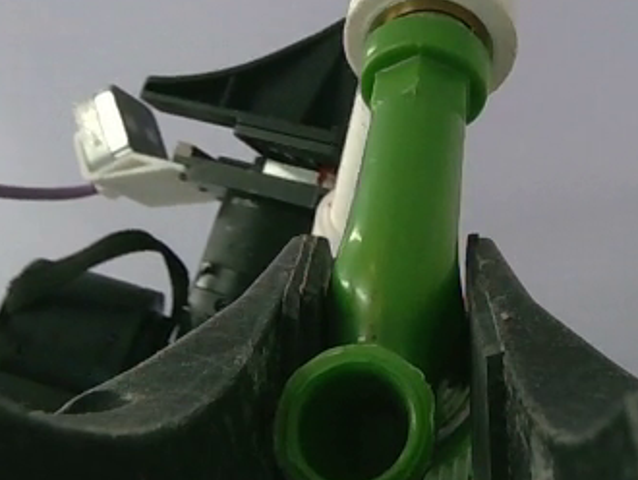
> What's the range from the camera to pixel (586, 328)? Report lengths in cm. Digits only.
65.8
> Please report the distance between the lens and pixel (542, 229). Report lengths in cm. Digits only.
68.0
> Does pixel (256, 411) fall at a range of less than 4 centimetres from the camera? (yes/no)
No
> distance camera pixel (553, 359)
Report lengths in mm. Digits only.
85
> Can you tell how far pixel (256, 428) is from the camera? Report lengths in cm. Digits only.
8.1
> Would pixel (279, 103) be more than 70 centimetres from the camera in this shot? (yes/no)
No
